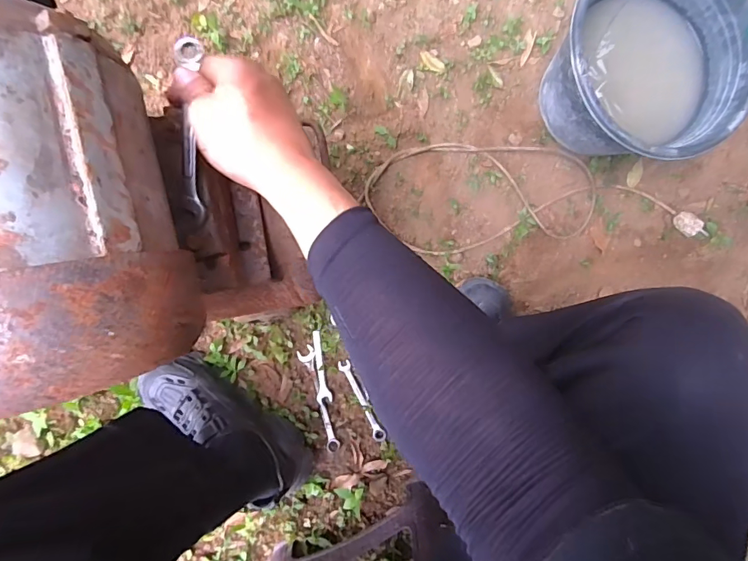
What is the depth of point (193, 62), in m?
0.342
